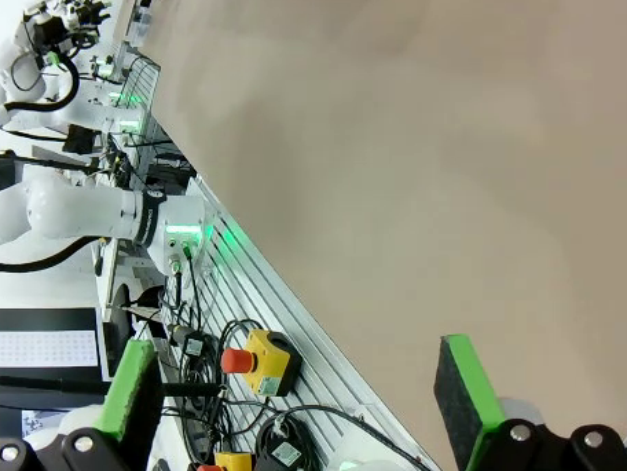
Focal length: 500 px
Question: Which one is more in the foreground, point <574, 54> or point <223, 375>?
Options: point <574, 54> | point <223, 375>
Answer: point <574, 54>

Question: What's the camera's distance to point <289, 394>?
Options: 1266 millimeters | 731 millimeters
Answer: 731 millimeters

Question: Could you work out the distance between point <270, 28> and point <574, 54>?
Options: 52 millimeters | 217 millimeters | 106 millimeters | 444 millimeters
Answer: 444 millimeters

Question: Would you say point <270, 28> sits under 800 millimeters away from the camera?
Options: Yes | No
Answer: Yes

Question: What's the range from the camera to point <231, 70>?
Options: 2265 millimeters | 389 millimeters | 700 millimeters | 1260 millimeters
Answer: 700 millimeters

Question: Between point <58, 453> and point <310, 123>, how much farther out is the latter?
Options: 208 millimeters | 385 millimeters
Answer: 385 millimeters

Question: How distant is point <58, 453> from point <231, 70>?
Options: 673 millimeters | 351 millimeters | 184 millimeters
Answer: 673 millimeters

